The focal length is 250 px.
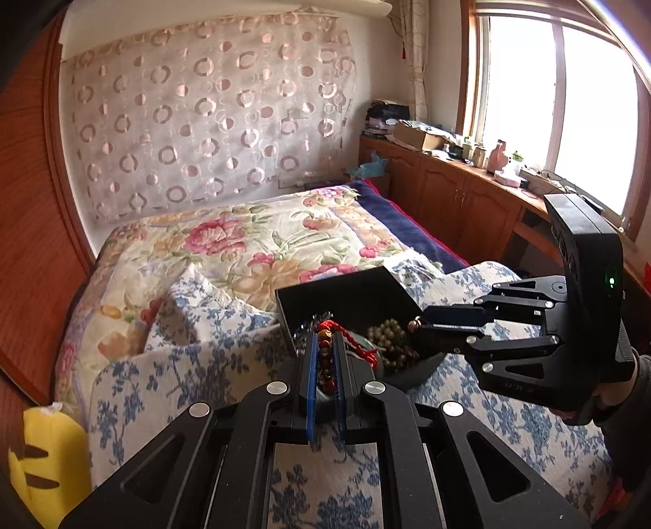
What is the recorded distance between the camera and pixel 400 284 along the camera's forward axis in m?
0.26

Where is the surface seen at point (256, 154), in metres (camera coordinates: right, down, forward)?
(-0.535, -0.956, 1.738)

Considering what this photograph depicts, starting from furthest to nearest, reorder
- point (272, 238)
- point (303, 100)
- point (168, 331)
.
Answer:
point (303, 100), point (272, 238), point (168, 331)

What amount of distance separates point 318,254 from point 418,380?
2.331 ft

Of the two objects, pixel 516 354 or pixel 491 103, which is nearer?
pixel 516 354

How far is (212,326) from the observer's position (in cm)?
54.5

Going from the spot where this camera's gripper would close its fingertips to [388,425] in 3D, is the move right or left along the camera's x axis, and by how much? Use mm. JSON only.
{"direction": "right", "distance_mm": 18}

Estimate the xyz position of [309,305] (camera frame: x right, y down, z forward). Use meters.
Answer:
(-0.017, 0.031, 0.268)

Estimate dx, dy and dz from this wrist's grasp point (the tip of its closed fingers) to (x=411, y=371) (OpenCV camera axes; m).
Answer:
(0.071, 0.043, 0.056)

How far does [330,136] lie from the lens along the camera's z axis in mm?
1859

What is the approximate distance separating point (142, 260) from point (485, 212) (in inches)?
67.42

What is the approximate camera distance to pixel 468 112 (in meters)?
1.38

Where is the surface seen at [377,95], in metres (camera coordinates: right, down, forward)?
(0.468, -1.621, 1.779)

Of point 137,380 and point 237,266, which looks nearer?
point 137,380

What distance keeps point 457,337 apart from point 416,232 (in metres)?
0.96

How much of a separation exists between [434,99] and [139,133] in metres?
2.31

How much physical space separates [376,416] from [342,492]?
151 mm

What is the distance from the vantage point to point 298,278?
2.533 feet

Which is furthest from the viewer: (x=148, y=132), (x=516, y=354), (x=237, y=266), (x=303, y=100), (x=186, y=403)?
(x=303, y=100)

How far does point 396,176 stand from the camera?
1.77 metres

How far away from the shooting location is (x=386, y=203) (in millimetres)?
1251

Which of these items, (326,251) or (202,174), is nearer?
(326,251)

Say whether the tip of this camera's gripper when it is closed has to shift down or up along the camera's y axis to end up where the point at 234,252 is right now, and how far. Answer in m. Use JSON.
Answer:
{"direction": "up", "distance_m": 0.128}

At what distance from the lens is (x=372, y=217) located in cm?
115.7

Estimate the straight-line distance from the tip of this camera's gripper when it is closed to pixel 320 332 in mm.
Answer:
7

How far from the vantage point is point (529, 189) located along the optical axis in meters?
1.12

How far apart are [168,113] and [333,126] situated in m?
1.31
